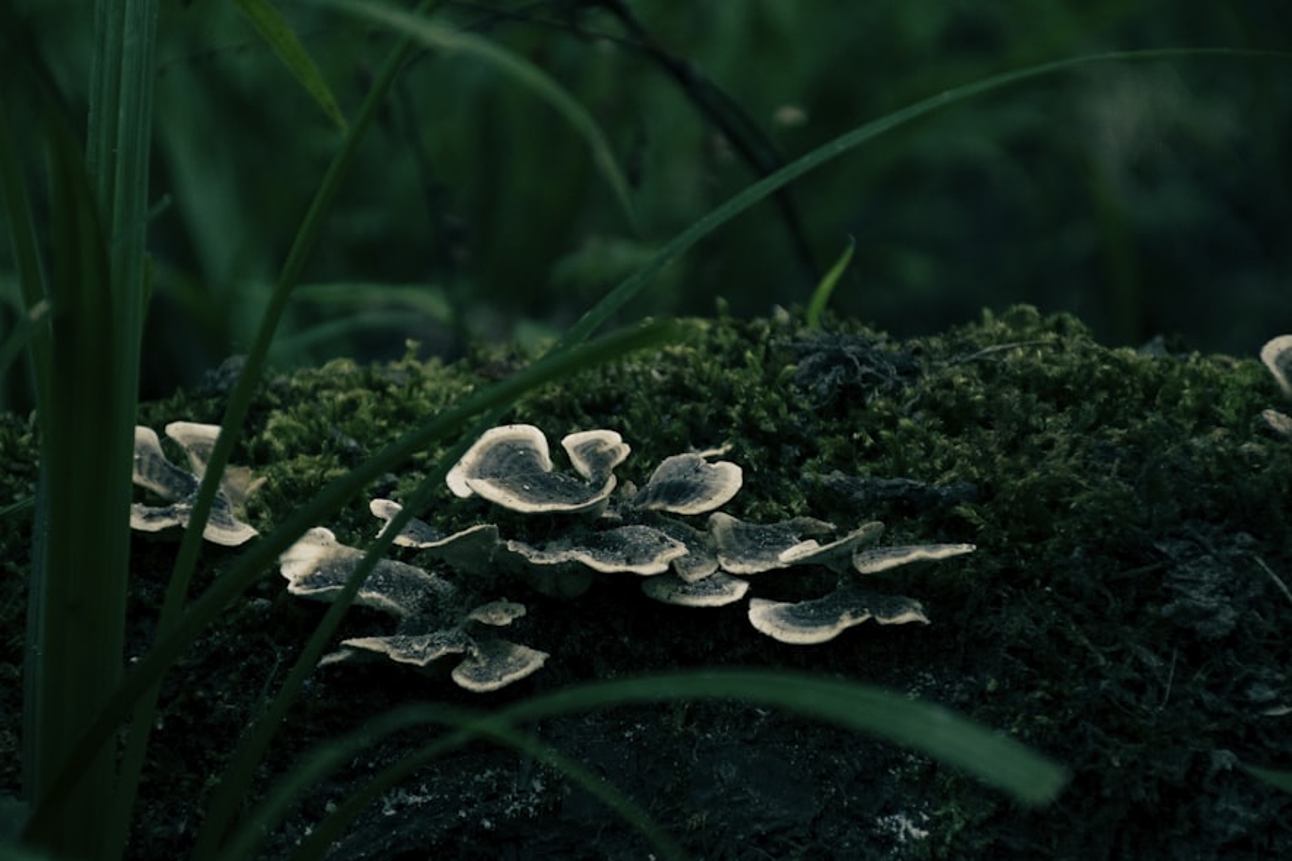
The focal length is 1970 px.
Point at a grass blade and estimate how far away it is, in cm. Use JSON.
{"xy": [319, 513], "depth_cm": 29.5}
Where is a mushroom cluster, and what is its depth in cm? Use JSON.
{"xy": [563, 551], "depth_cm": 36.8}
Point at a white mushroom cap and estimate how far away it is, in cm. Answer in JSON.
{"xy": [608, 550], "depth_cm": 36.9}
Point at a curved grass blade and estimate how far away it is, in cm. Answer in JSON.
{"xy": [222, 456], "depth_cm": 32.6}
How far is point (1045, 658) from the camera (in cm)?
36.2
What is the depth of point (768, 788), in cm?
35.2
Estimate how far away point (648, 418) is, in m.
0.423
